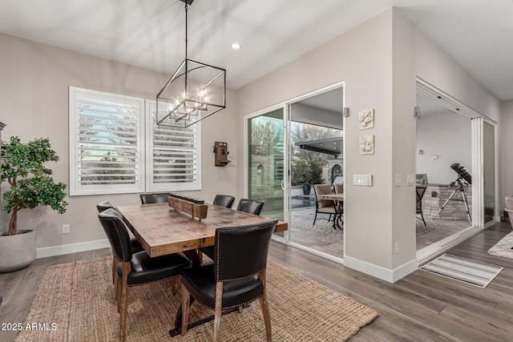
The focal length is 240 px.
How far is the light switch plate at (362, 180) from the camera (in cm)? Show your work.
Opposite edges: (352, 180), (372, 180)
Actual size ≈ 23.3 cm
Apparent size = 372 − 352 = 20 px
Depth = focal length × actual size ÷ apparent size = 240 × 23.3 ÷ 20 = 279.6 cm
